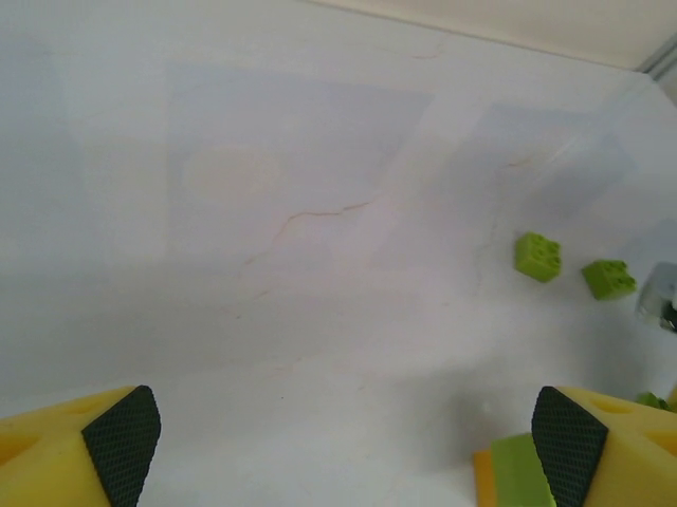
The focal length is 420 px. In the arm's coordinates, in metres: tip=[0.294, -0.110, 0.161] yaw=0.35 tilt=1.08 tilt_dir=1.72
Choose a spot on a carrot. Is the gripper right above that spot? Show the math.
Carrot: pixel (505, 477)
Spot straight below the gripper: (246, 477)
Error right in the picture ≈ 0.120 m
Error up in the picture ≈ -0.001 m
Picture right, in the arm's axes = (cos(yaw), sin(yaw)) = (cos(0.35), sin(0.35)) = (0.939, 0.343)
Picture up, in the arm's axes = (-sin(yaw), cos(yaw)) = (-0.343, 0.939)
Move = error right × picture right + error up × picture up = 0.120 × (0.939, 0.343) + (-0.001) × (-0.343, 0.939) = (0.113, 0.040) m
New position = tip + move = (0.294, -0.110) + (0.113, 0.040) = (0.407, -0.070) m
Length of the move = √(0.113² + 0.040²) = 0.120 m
Lined up (within 0.02 m)? 0.120 ≥ 0.02, so no
